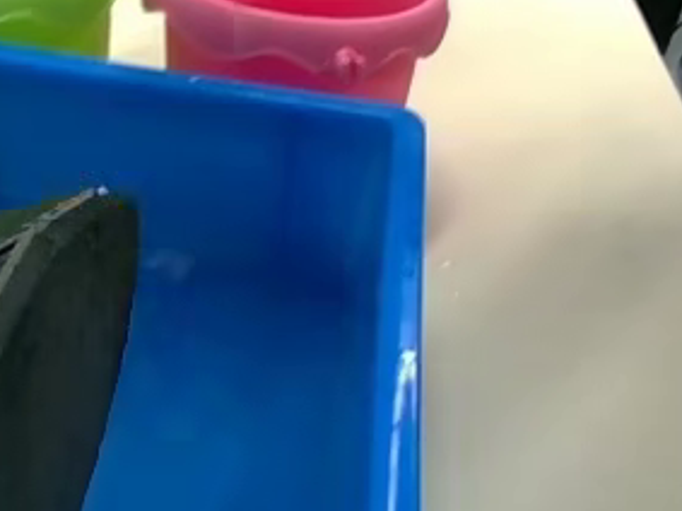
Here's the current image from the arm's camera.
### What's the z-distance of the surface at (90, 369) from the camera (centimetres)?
8.7 cm

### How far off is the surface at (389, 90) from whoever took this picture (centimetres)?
37.0 cm

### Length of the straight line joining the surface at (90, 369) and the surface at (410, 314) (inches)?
6.3 in

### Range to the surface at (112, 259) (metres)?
0.093 m

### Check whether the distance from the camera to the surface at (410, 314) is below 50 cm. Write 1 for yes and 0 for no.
1

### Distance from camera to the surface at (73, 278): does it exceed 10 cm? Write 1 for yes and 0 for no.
0

